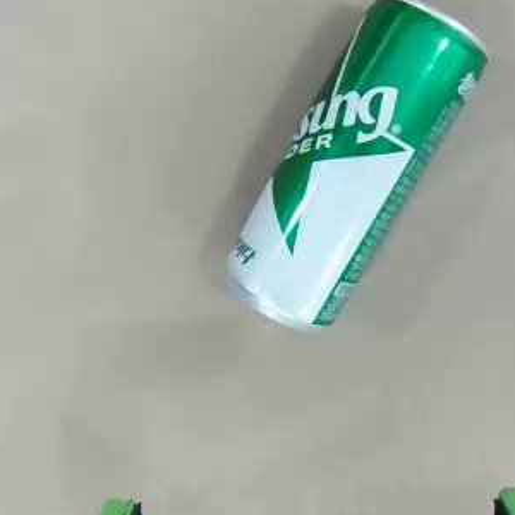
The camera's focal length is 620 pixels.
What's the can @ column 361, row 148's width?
48 millimeters
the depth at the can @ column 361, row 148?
215 millimeters
